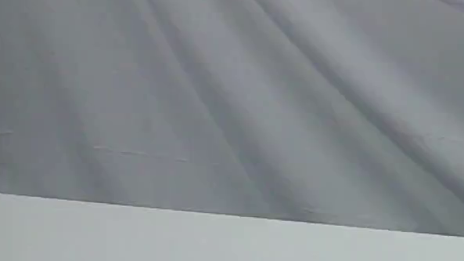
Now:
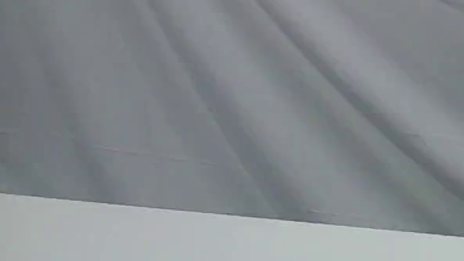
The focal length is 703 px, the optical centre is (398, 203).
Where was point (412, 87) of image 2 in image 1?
[412, 87]
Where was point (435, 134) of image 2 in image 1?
[435, 134]
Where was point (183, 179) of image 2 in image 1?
[183, 179]
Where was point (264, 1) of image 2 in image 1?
[264, 2]
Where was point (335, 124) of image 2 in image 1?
[335, 124]
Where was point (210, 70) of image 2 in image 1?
[210, 70]
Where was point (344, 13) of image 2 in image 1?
[344, 13]
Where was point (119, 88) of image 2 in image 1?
[118, 89]
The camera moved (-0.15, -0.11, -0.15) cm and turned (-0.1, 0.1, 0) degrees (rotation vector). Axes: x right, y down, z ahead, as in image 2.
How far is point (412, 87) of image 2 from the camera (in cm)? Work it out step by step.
Same point in image 1: (412, 87)
Lens distortion: small
Without the rotation = (412, 87) rotated by (0.1, -0.1, 0) degrees = (411, 86)
Parallax in x = 411 - 412 = -1 px, too small to triangulate
Depth ≈ 113.4 cm
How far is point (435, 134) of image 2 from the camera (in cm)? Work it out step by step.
Same point in image 1: (435, 134)
Lens distortion: small
Without the rotation = (435, 134) rotated by (0.1, -0.1, 0) degrees = (434, 133)
Parallax in x = 434 - 435 = -1 px, too small to triangulate
Depth ≈ 116.2 cm
